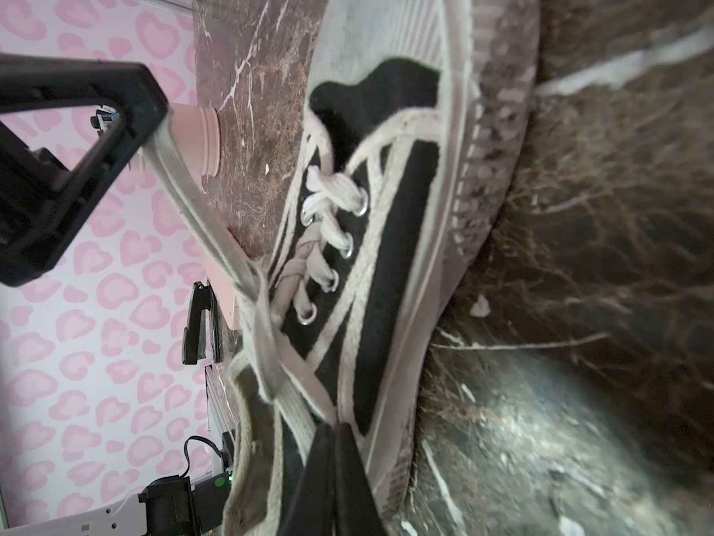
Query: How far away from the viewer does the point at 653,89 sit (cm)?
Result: 7.5 centimetres.
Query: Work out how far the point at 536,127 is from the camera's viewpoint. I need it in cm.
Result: 9.5 centimetres.
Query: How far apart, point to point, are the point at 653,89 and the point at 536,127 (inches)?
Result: 1.0 inches.
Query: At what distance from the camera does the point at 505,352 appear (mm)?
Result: 108 millimetres.
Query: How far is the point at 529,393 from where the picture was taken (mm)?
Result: 103 millimetres.
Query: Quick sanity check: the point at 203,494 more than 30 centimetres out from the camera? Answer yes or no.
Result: Yes.
